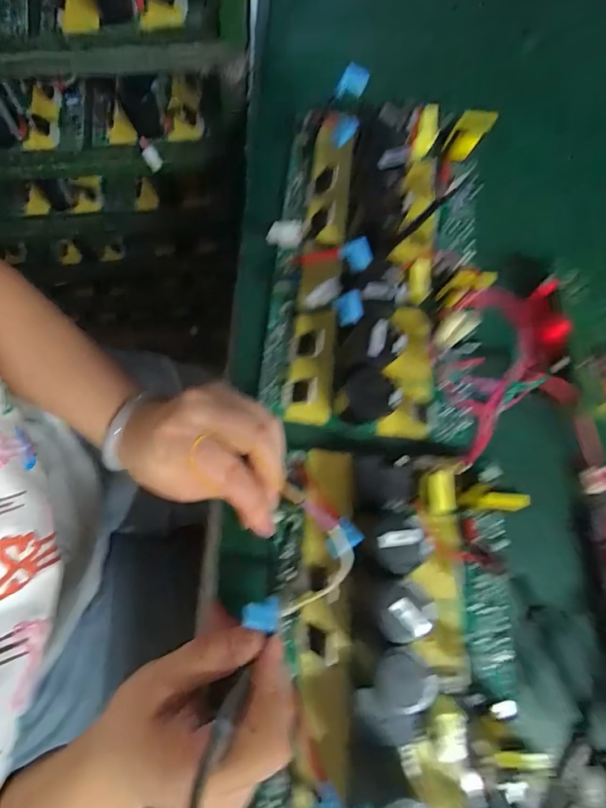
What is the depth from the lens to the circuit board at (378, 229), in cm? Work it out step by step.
Edge pixels: (428, 104), (331, 427)
Real size parallel to the image plane ≈ 22.5 cm
Apparent size = √((428 - 331)² + (427 - 104)²) = 337 px
Focal length ≈ 430 px
Distance from the camera = focal length × real size / apparent size = 430 × 22.5 / 337 = 28.7 cm
